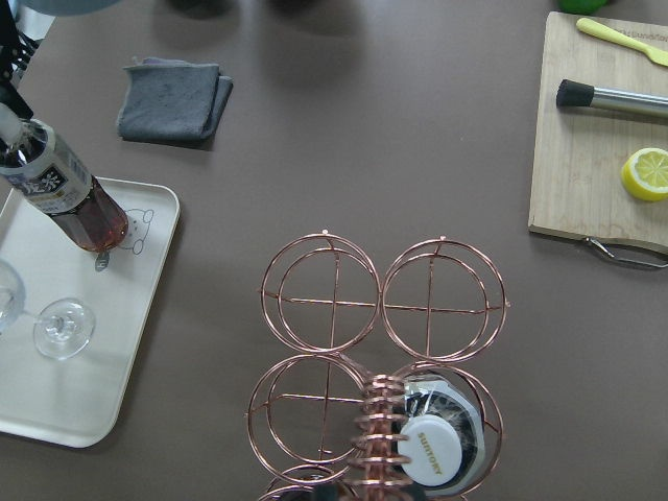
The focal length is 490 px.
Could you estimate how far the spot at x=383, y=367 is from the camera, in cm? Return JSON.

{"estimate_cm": 51.5}

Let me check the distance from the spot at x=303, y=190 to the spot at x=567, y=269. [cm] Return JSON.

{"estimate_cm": 31.8}

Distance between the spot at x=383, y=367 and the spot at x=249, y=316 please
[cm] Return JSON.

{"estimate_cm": 15.7}

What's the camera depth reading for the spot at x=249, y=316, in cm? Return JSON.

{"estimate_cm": 54.3}

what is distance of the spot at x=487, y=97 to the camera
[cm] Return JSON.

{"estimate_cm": 63.1}

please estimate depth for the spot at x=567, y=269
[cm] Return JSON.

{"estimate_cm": 54.3}

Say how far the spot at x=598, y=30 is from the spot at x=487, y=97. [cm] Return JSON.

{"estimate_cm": 17.7}

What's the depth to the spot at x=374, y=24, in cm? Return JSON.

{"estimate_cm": 68.5}

